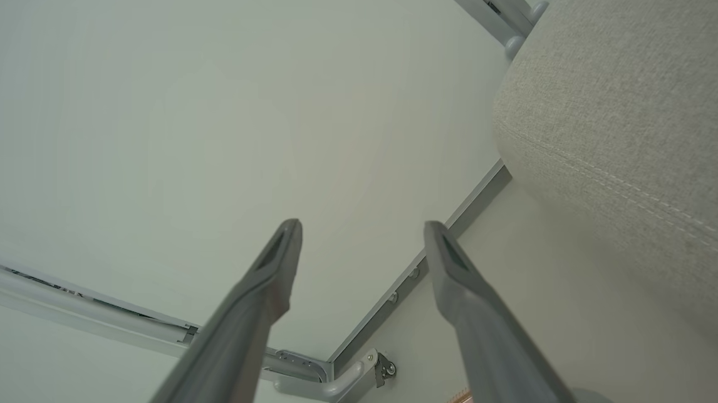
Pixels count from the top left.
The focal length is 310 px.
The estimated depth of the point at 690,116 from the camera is 0.167 m.
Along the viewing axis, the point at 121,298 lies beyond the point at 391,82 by 0.131 m.
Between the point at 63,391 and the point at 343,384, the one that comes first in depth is the point at 63,391.
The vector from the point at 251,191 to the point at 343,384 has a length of 0.554 m.
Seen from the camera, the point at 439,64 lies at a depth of 0.595 m.
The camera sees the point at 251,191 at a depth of 0.664 m.
